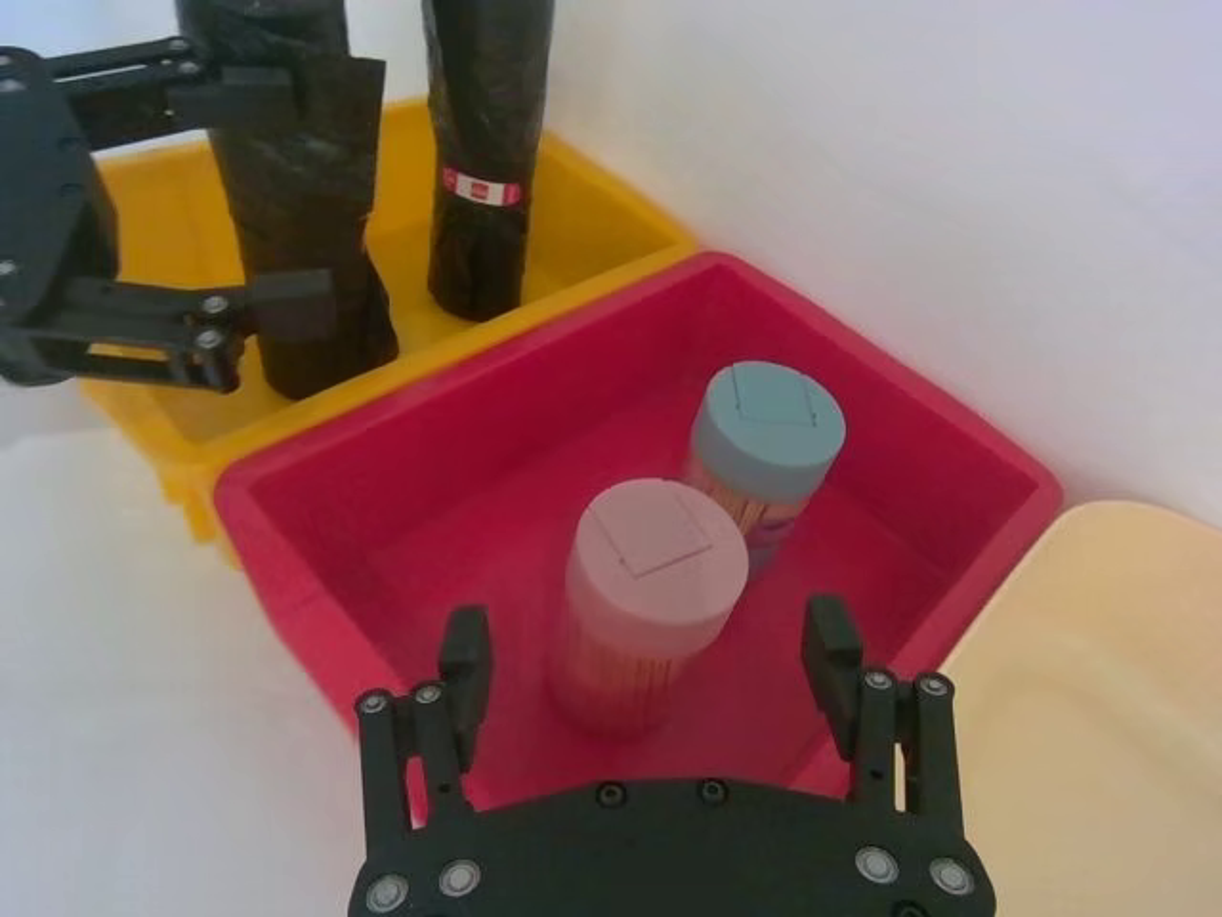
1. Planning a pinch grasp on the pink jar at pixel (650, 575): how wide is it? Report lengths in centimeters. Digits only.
4.5
